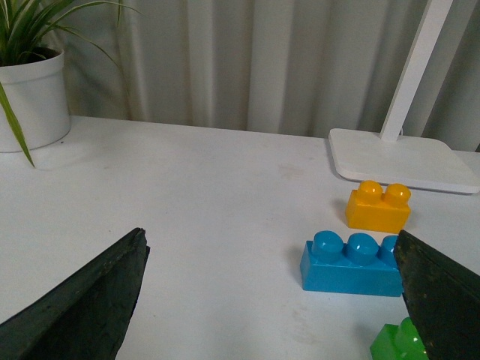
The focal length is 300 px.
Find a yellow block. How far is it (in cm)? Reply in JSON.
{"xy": [379, 208], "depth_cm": 35.2}
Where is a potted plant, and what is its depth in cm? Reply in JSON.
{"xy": [30, 90], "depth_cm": 43.7}
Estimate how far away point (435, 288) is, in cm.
8.1
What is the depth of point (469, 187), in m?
0.450
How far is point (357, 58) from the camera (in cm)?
55.4
